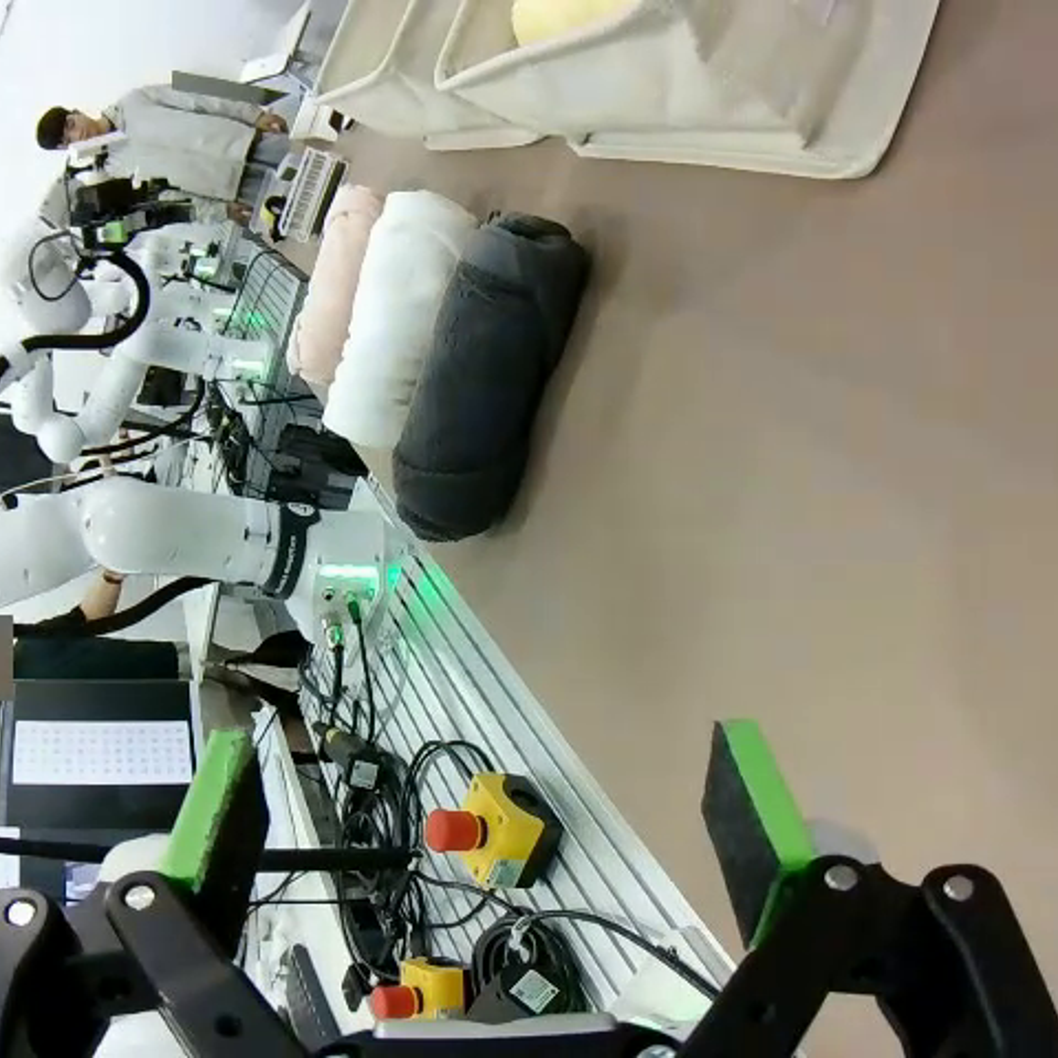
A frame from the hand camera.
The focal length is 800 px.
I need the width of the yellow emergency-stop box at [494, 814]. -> I'd estimate 9.8 cm.
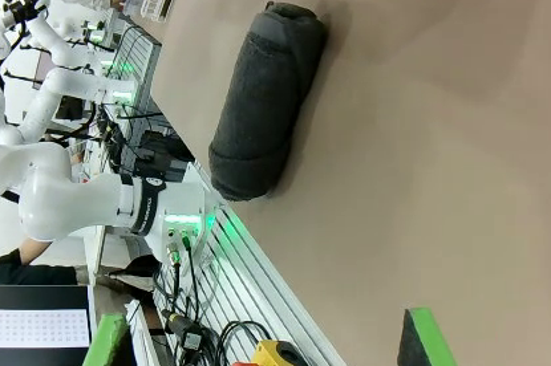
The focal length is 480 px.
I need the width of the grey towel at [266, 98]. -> I'd estimate 7.7 cm.
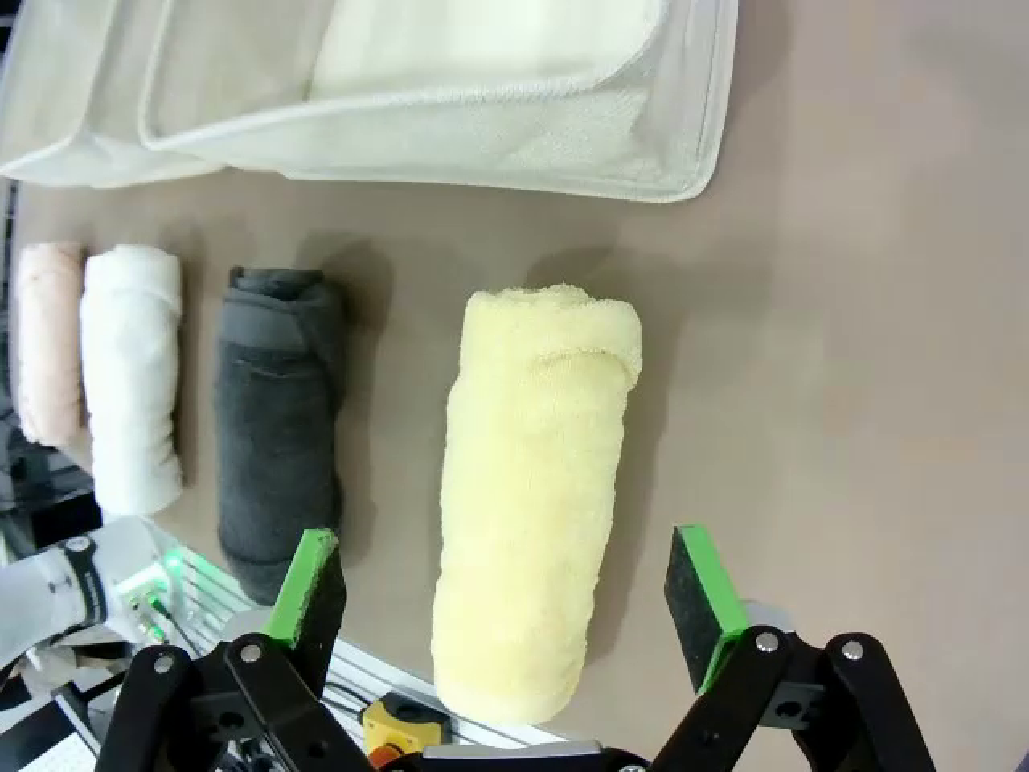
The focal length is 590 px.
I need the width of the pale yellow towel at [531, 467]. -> I'd estimate 7.7 cm.
